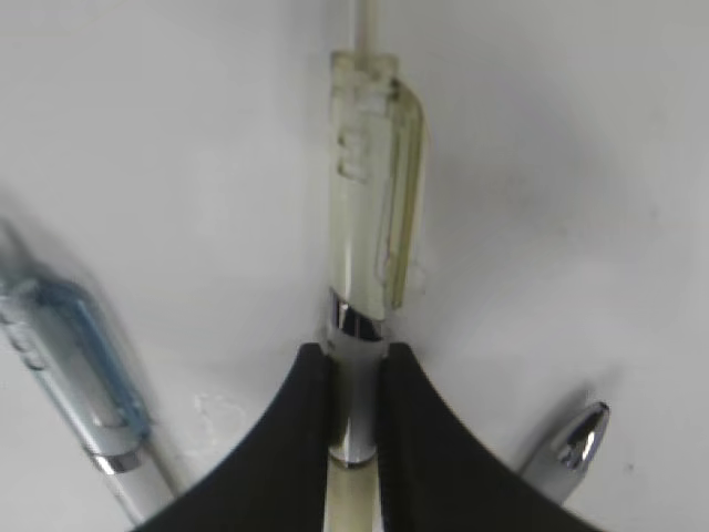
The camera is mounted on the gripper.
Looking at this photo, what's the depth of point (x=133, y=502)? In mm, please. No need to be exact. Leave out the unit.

134

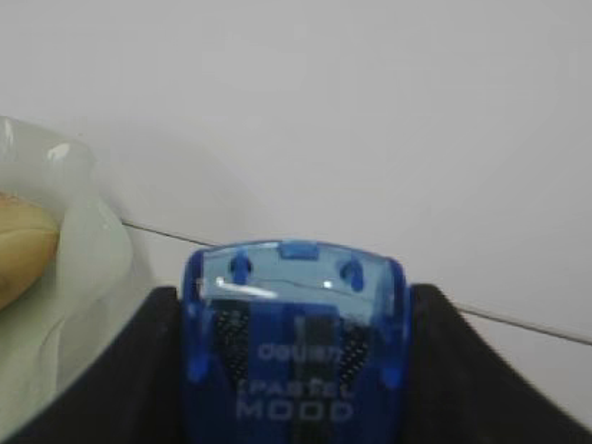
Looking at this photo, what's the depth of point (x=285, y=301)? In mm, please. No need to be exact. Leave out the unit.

110

